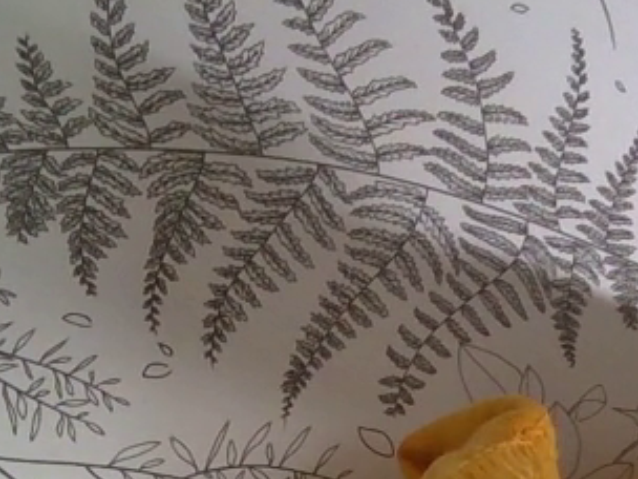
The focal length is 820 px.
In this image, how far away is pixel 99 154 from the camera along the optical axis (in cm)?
16.1

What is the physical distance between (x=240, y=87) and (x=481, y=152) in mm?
54

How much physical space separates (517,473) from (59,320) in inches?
3.73

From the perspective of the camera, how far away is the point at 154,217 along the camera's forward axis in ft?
0.531

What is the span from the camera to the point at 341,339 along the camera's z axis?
168 millimetres

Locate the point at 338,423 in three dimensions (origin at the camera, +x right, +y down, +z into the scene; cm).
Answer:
(0.4, 3.8, 16.5)

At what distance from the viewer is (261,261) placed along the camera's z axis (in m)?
0.166

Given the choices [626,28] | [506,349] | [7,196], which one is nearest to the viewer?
[7,196]

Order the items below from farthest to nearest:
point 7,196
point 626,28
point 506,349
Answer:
point 626,28 → point 506,349 → point 7,196

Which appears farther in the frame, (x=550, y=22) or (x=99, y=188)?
(x=550, y=22)

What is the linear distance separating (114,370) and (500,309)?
3.23 inches

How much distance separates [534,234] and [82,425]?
0.104 metres

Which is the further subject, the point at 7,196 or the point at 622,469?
the point at 622,469

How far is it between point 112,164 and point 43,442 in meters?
0.053

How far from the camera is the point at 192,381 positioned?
0.521 feet

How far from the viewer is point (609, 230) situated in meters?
0.190

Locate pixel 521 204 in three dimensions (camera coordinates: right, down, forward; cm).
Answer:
(4.6, -0.8, 18.4)

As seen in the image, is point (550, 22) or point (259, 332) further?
point (550, 22)

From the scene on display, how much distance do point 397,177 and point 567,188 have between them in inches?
1.67

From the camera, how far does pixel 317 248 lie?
0.170 m

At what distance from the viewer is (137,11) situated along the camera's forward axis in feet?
0.548

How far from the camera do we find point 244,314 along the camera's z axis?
164 mm

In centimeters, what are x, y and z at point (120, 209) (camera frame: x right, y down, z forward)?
(-3.7, -0.5, 16.0)
